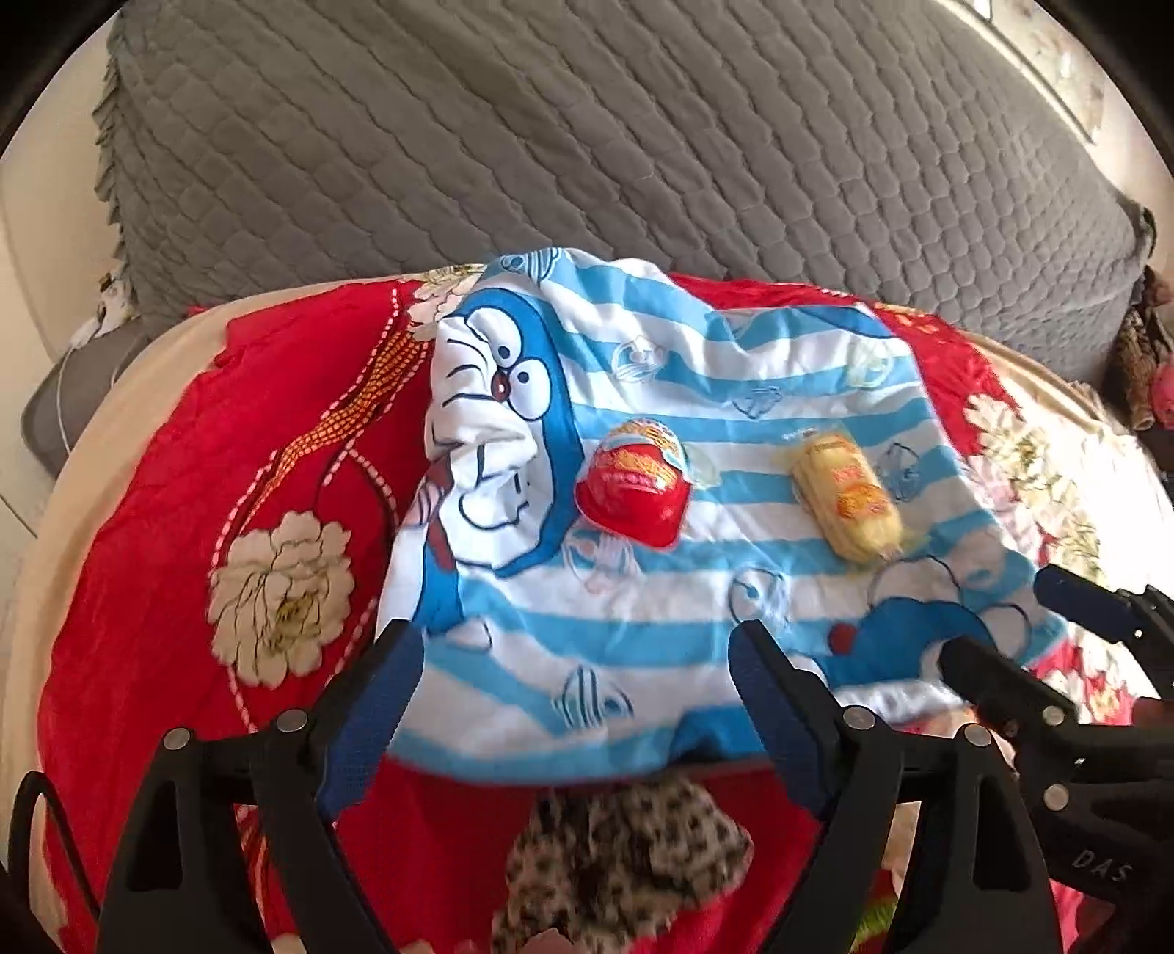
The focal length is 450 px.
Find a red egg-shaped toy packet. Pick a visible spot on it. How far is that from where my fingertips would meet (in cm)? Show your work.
Where the fingertips would meet: at (579, 621), depth ≈ 13.1 cm
Red egg-shaped toy packet: at (636, 488), depth ≈ 19.1 cm
Ahead = object depth - fingertip depth = 19.1 - 13.1 = 6.0 cm
Right of the fingertips ≈ 2.4 cm
Down from the fingertips ≈ -4.1 cm
Straight-line distance = sqrt(ahead^2 + right^2 + down^2) = sqrt(6.0^2 + 2.4^2 + (-4.1)^2) = 7.7 cm
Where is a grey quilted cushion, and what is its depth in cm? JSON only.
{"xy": [588, 147], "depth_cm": 34.9}
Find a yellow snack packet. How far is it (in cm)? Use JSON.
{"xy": [849, 494], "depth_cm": 20.7}
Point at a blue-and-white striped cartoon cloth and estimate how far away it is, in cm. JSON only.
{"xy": [660, 622], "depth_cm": 19.7}
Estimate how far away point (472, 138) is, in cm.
33.0
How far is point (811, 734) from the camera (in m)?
0.067
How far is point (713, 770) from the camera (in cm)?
13.0
